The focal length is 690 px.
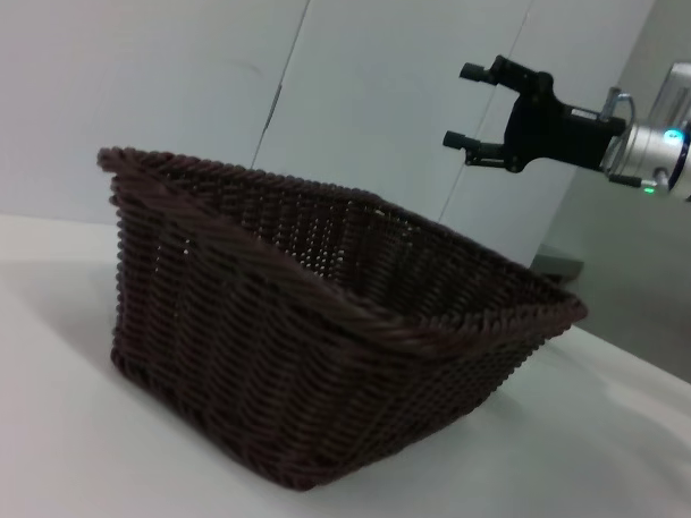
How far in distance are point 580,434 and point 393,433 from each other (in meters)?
0.25

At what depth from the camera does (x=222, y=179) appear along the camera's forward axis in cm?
39.9

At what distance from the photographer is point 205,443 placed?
0.33m

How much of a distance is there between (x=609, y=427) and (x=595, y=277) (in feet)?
3.04

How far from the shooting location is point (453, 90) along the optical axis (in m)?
0.88

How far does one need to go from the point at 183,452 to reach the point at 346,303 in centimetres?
12.0

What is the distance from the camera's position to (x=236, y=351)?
0.30 metres

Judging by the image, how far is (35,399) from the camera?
0.32 m

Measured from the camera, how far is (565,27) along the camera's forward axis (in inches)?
40.71

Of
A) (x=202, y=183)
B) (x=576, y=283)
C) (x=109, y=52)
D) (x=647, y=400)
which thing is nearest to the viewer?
(x=202, y=183)

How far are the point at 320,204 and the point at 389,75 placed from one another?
0.33 metres

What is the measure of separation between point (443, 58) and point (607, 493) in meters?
0.55

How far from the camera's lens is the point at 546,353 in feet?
2.41

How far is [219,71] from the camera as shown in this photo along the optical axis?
0.60m

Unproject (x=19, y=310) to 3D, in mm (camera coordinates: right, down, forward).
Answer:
(-183, 29, 390)

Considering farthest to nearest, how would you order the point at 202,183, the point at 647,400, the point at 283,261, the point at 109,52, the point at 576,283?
the point at 576,283 → the point at 647,400 → the point at 109,52 → the point at 202,183 → the point at 283,261

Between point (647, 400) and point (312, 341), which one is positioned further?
point (647, 400)

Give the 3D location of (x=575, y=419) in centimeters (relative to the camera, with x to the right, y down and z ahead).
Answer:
(18.6, 13.1, 56.7)

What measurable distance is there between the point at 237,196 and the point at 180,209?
0.439ft

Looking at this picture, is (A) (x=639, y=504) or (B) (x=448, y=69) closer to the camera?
(A) (x=639, y=504)

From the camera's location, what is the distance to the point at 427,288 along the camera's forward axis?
53.0 cm

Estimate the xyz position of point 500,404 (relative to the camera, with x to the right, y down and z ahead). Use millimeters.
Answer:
(120, 112, 536)

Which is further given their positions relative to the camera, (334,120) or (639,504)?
(334,120)
